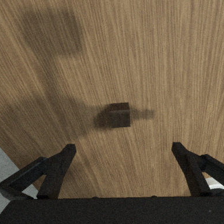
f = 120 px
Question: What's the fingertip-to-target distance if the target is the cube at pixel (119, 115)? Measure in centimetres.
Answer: 6.1

